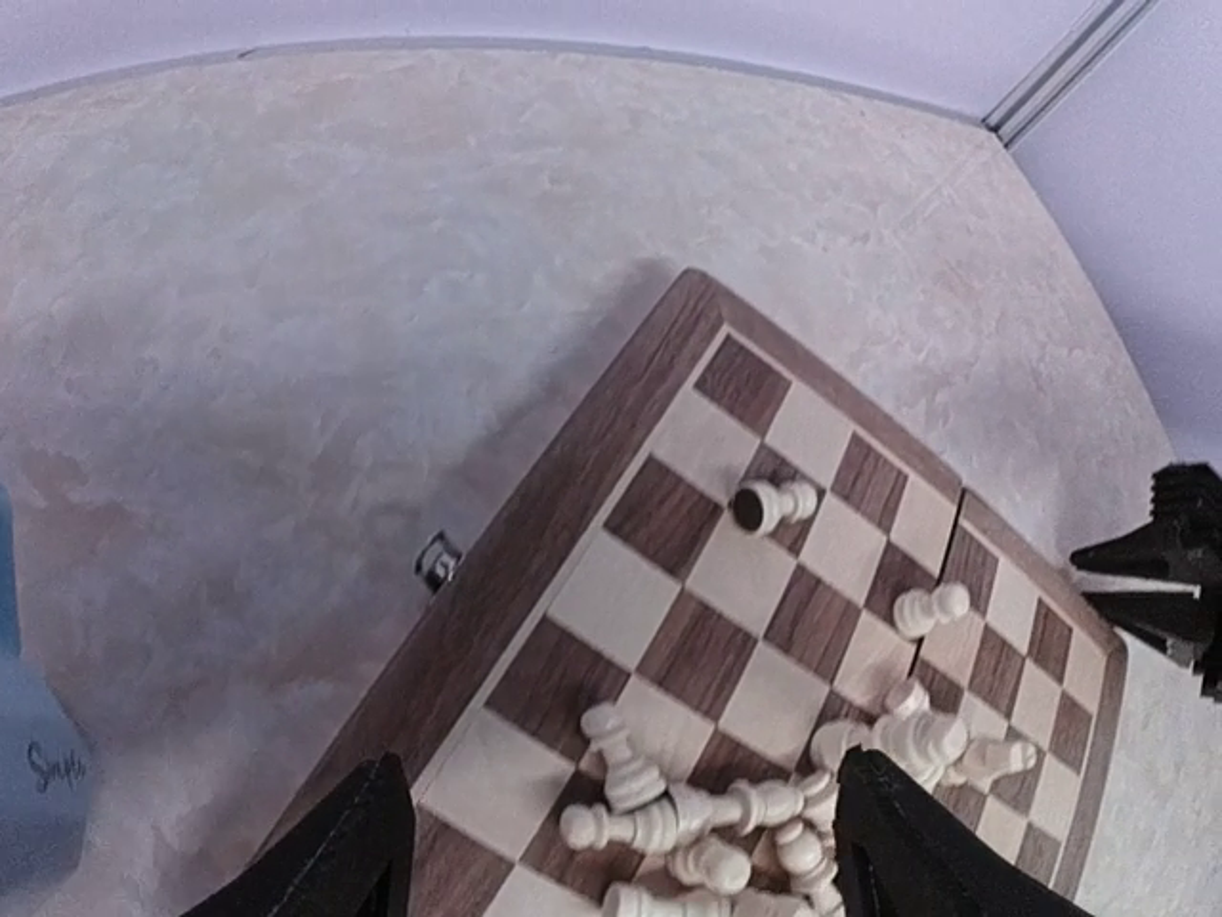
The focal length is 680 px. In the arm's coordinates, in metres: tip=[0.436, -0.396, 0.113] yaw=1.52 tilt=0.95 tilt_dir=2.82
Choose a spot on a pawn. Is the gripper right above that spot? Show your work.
Pawn: at (919, 610)
Where the gripper would land: (514, 778)
Error right in the picture ~ 0.140 m
Error up in the picture ~ 0.049 m
Picture right, in the arm's axes = (cos(yaw), sin(yaw)) = (cos(1.52), sin(1.52)) = (0.051, 0.999)
Picture up, in the arm's axes = (-sin(yaw), cos(yaw)) = (-0.999, 0.051)
Move = error right * picture right + error up * picture up = 0.140 * (0.051, 0.999) + 0.049 * (-0.999, 0.051) = (-0.042, 0.142) m
Target = tip + move = (0.436, -0.396) + (-0.042, 0.142) = (0.394, -0.254) m
Distance to move = sqrt((-0.042)**2 + 0.142**2) = 0.148 m
Lined up (within 0.02 m)? 0.148 >= 0.02, so no
